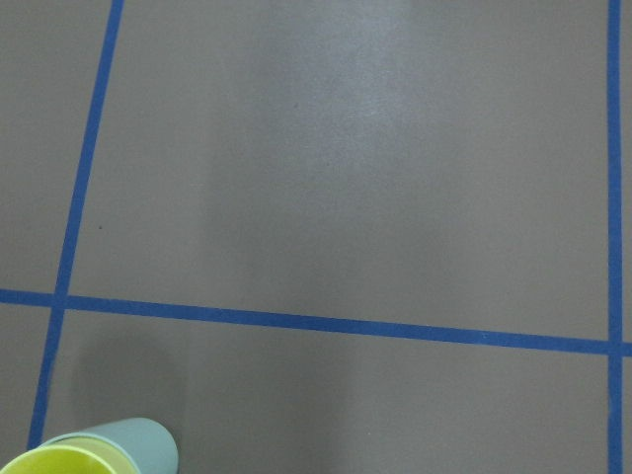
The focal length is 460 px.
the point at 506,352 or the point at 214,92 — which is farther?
the point at 214,92

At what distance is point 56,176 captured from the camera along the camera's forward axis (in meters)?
0.349

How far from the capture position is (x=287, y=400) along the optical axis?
32.4 centimetres

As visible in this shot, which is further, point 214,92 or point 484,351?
point 214,92

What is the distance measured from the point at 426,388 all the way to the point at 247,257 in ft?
0.525

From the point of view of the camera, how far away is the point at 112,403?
0.323 meters

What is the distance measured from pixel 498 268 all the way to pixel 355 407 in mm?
145

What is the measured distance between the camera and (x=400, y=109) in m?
0.356

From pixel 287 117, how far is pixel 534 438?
0.296 meters

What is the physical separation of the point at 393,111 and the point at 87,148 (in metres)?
0.240

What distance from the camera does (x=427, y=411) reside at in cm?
32.2

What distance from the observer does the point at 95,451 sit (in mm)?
228

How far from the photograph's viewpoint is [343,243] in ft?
1.117

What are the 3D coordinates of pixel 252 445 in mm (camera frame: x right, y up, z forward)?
(-45, -147, 319)

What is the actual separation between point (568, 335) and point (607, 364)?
0.112ft

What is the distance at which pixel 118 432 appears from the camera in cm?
26.2

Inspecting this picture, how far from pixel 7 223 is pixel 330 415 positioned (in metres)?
0.280

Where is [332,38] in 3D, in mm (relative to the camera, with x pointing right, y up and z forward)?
(13, 158, 365)

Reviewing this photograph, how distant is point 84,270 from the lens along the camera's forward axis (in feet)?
1.109

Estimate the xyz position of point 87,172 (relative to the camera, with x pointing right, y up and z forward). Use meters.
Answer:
(-0.176, 0.048, 0.350)

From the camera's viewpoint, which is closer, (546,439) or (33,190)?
(546,439)
